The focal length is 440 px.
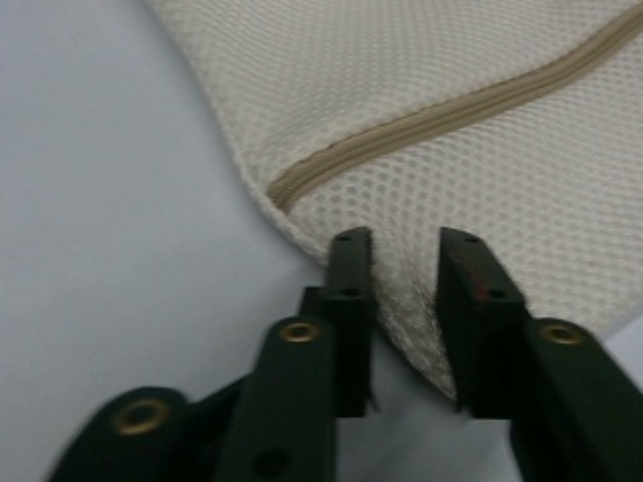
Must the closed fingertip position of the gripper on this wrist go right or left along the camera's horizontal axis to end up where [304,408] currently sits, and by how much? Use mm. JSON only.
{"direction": "left", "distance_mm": 23}

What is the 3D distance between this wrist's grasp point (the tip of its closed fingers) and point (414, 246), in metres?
0.006

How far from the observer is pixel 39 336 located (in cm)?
11.2

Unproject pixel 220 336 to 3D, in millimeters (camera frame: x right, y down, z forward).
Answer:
(-25, 24, 112)

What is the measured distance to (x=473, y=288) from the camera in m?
0.07

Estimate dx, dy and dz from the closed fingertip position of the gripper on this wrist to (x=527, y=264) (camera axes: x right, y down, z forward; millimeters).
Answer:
(36, 0, 4)

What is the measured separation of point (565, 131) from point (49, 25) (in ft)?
0.65

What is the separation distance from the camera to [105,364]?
0.357ft

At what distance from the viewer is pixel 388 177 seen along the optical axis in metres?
0.12

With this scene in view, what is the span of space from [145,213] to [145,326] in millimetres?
34

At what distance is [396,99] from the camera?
0.14 meters

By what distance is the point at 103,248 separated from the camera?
4.90 inches

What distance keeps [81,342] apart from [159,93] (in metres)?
0.09

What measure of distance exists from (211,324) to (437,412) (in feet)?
0.21

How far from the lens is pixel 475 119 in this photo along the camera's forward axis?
0.479ft

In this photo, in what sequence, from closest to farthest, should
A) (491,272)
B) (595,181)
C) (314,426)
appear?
(314,426) → (491,272) → (595,181)

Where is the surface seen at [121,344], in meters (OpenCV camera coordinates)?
(-0.049, 0.025, 0.111)

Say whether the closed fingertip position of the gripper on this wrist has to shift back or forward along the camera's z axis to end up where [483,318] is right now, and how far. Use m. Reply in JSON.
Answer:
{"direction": "back", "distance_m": 0.040}

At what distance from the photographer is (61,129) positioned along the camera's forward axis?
0.15 m

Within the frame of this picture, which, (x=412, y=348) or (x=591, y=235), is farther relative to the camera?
(x=591, y=235)

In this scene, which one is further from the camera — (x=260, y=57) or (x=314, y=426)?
(x=260, y=57)

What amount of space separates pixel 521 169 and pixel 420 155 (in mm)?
35

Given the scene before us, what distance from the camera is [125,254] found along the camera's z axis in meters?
0.12

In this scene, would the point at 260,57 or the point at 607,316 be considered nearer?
the point at 607,316

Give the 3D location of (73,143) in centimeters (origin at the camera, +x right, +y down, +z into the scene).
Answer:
(-7.8, -3.1, 14.3)

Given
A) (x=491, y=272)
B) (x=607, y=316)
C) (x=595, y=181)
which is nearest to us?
(x=491, y=272)

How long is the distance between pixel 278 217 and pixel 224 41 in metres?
0.09
